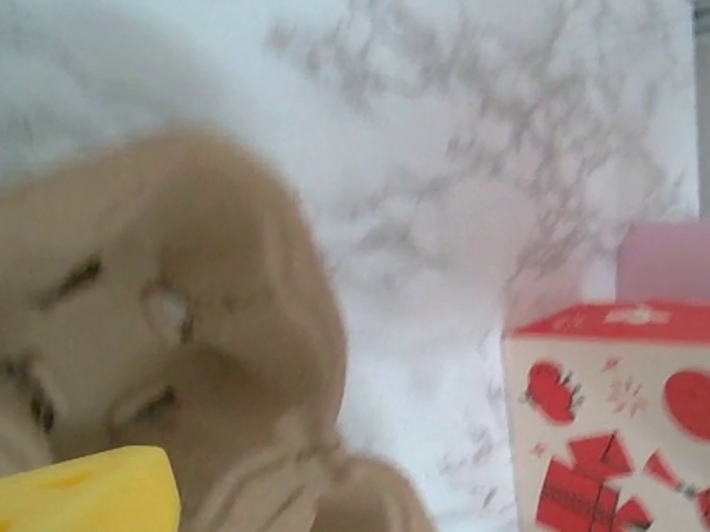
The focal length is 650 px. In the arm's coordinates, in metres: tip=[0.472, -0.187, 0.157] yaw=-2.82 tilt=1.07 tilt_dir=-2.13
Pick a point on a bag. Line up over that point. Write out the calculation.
Bag: at (642, 403)
Spot straight below the gripper: (52, 408)
Error right in the image: about 0.254 m
Error up in the image: about -0.014 m
Image right, in the arm's axes = (cos(yaw), sin(yaw)) = (cos(-2.82), sin(-2.82)) = (-0.949, -0.316)
Image up, in the arm's axes = (-sin(yaw), cos(yaw)) = (0.316, -0.949)
Move = error right * image right + error up * image up = 0.254 * (-0.949, -0.316) + (-0.014) * (0.316, -0.949) = (-0.245, -0.067) m
Goal = tip + move = (0.472, -0.187) + (-0.245, -0.067) = (0.227, -0.254) m
Distance to move = sqrt((-0.245)^2 + (-0.067)^2) = 0.254 m
Lined up before the move (within 0.02 m)? 0.254 >= 0.02, so no
